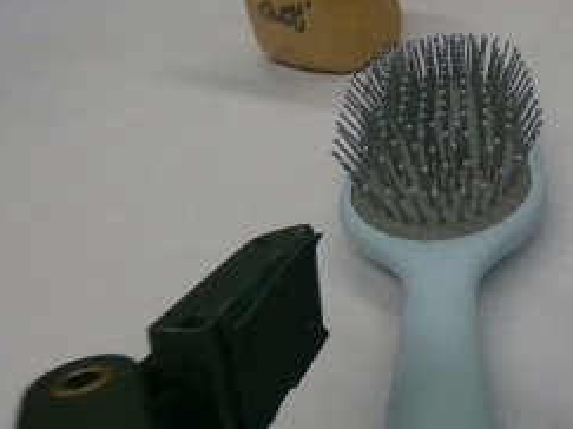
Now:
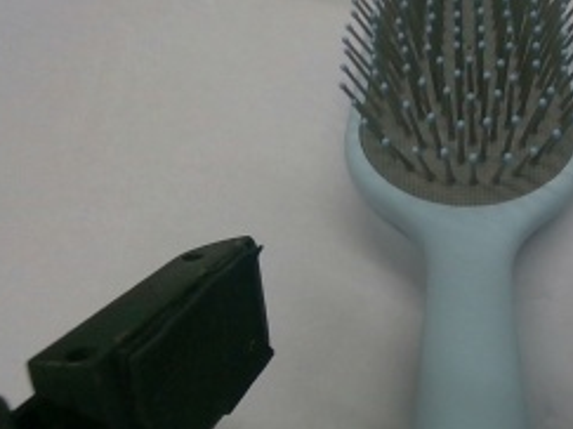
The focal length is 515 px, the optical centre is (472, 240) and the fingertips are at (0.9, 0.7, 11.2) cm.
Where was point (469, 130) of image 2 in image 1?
[435, 176]
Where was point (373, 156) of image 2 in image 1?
[361, 210]
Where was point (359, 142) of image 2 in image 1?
[350, 201]
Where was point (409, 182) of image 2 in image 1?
[389, 226]
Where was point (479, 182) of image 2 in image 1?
[447, 221]
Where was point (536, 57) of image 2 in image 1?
[486, 122]
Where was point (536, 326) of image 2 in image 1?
[504, 342]
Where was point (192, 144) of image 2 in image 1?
[215, 222]
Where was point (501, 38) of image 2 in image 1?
[457, 108]
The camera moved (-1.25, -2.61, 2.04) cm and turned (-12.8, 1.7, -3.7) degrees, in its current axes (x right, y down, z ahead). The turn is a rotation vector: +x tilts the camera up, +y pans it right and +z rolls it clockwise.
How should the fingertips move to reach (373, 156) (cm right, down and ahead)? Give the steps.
Same point in image 1: (361, 210)
Lens distortion: small
Without the rotation = (361, 210) rotated by (12.8, -1.7, 3.7) degrees = (346, 82)
Disparity in y = 82 − 156 = -74 px
Pixels from centre = 82 − 240 = -158 px
Depth = (focal length × move down − pixels from centre × move ahead) ÷ disparity = (515 × (-2.61) − (-158) × 2.04) ÷ (-74) = (-1344.15 − (-322.32)) ÷ (-74) = -1021.83 ÷ (-74) = 13.8 cm
Right of the camera = (x − centre x) × depth ÷ focal length = (373 − 472) × 13.8 ÷ 515 = -2.7 cm
Down from the camera = (y − centre y) × depth ÷ focal length = (156 − 240) × 13.8 ÷ 515 = -2.3 cm
Offset = (right, down, depth) − fingertips = (-2.7, -2.3, 13.8) − (0.9, 0.7, 11.2) = (-3.6, -3.0, 2.6) cm
Is that point where the fingertips would close? no
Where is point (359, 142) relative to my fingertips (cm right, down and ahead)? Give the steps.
Same point in image 1: (350, 201)
Lens distortion: small
Without the rotation = (350, 201) rotated by (12.8, -1.7, 3.7) degrees = (335, 72)
Disparity in y = 72 − 142 = -70 px
Pixels from centre = 72 − 240 = -168 px
Depth = (focal length × move down − pixels from centre × move ahead) ÷ disparity = (515 × (-2.61) − (-168) × 2.04) ÷ (-70) = (-1344.15 − (-342.72)) ÷ (-70) = -1001.43 ÷ (-70) = 14.3 cm
Right of the camera = (x − centre x) × depth ÷ focal length = (359 − 472) × 14.3 ÷ 515 = -3.1 cm
Down from the camera = (y − centre y) × depth ÷ focal length = (142 − 240) × 14.3 ÷ 515 = -2.7 cm
Offset = (right, down, depth) − fingertips = (-3.1, -2.7, 14.3) − (0.9, 0.7, 11.2) = (-4.0, -3.4, 3.1) cm
Is that point where the fingertips would close? no
